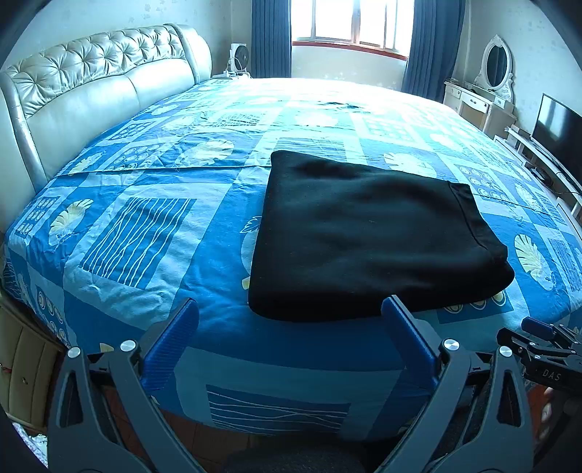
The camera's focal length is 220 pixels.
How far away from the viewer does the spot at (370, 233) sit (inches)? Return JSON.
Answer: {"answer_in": 8.5}
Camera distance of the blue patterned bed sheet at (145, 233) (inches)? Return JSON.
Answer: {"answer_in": 9.9}
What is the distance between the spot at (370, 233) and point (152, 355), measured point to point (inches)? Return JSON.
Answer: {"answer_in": 8.2}
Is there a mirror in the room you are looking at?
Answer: Yes, there is.
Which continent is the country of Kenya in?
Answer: Kenya is in Africa.
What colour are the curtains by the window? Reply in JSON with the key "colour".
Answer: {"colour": "blue"}
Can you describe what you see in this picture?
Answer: A piece of dark folded fabric lies on a bed with a blue patterned sheet, in a bedroom with a window, a mirror and a screen, with gripper fingers in the foreground.
